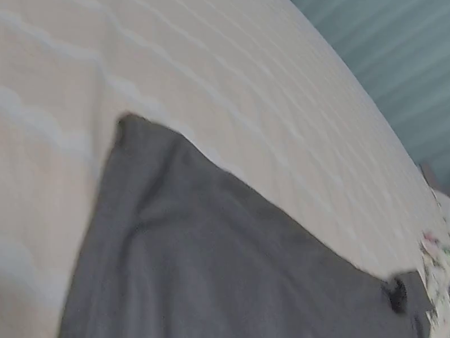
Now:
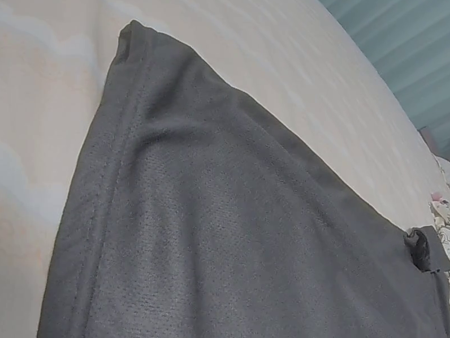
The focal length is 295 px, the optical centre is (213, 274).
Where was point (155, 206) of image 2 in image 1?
[139, 287]
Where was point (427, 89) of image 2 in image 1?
[427, 123]
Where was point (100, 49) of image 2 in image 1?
[98, 140]
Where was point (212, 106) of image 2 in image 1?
[195, 186]
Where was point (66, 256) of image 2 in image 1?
[68, 332]
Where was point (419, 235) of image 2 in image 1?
[398, 282]
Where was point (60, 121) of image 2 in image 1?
[63, 215]
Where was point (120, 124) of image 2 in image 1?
[113, 214]
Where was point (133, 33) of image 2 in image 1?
[127, 124]
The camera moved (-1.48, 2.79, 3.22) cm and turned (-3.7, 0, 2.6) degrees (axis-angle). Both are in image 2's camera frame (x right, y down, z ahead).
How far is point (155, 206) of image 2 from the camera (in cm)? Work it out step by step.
Same point in image 1: (139, 287)
Lens distortion: small
Without the rotation = (139, 287) rotated by (3.7, 0, -2.6) degrees = (139, 271)
Disparity in y = 271 - 206 = 65 px
Pixels from centre = 271 - 274 = -3 px
Depth = (focal length * move down - pixels from centre * move ahead) / disparity = (295 * 2.79 - (-3) * 3.22) / 65 = (823.05 - (-9.66)) / 65 = 832.71 / 65 = 12.8 cm
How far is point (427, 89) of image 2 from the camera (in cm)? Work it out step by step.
Same point in image 1: (427, 123)
Lens distortion: too large to triangulate
Estimated depth: about 123.1 cm
